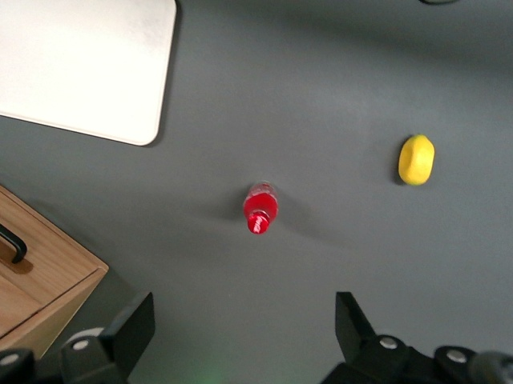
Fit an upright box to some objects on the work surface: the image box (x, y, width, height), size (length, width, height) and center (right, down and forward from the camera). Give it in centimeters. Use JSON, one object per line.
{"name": "red bottle", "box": [243, 182, 35, 52], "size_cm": [4.9, 4.1, 19.3], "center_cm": [0.8, 1.4, 48.6]}
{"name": "yellow object", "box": [398, 134, 36, 52], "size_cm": [8.3, 4.3, 5.4], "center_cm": [27.2, -5.7, 53.0]}

